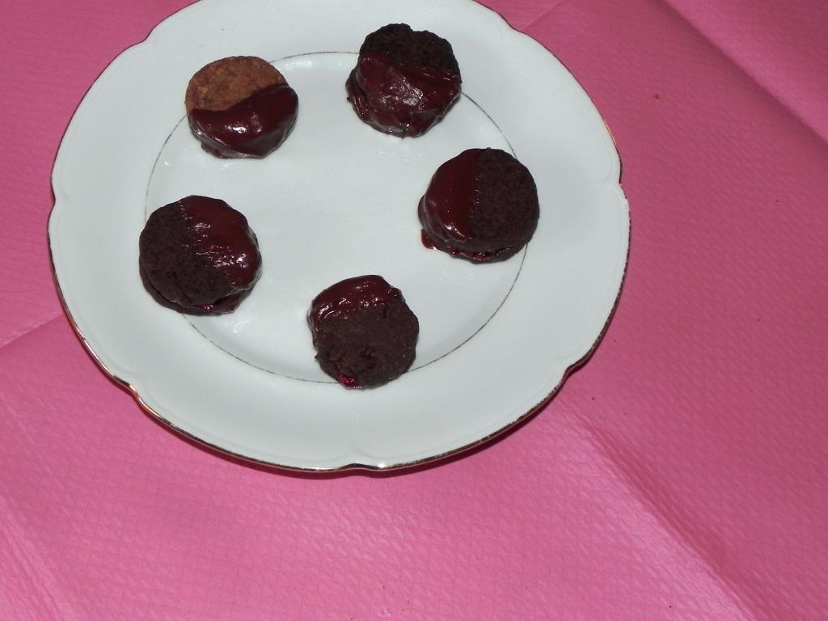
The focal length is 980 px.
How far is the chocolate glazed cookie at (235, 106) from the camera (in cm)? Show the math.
Edges: (185, 105), (298, 105)
Real size ≈ 5.1 cm
Size in pixels = 298 - 185 = 113 px
Distance from the camera = focal length × real size / size in pixels = 980 × 5.1 / 113 = 44.2 cm
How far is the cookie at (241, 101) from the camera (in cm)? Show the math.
Edges: (185, 105), (299, 105)
Real size ≈ 5.1 cm
Size in pixels = 299 - 185 = 114 px
Distance from the camera = focal length × real size / size in pixels = 980 × 5.1 / 114 = 43.8 cm
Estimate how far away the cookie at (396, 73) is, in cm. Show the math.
Edges: (346, 82), (461, 81)
Real size ≈ 5.2 cm
Size in pixels = √((461 - 346)² + (82 - 81)²) = 115 px
Distance from the camera = focal length × real size / size in pixels = 980 × 5.2 / 115 = 44.3 cm
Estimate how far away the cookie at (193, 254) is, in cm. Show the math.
Edges: (139, 254), (261, 254)
Real size ≈ 5.0 cm
Size in pixels = 261 - 139 = 122 px
Distance from the camera = focal length × real size / size in pixels = 980 × 5.0 / 122 = 40.2 cm
